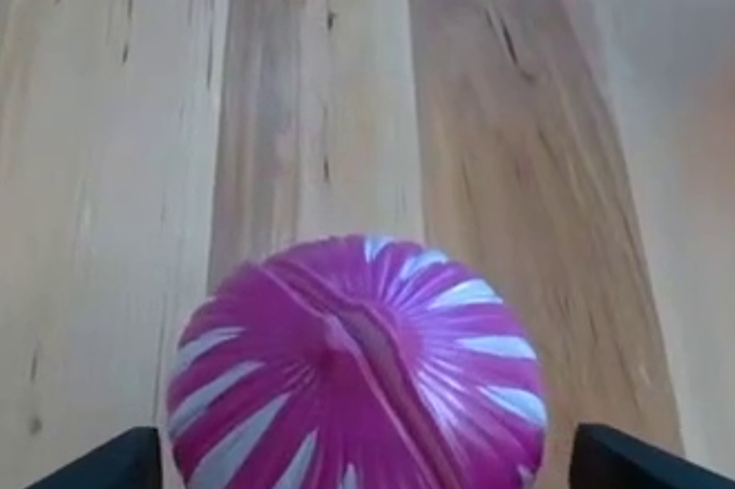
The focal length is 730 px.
> What lateral offset do the fingertips have to make up to be aligned with the magenta white-striped ball? (Unit: cm)
For the magenta white-striped ball: 0.4 cm left.
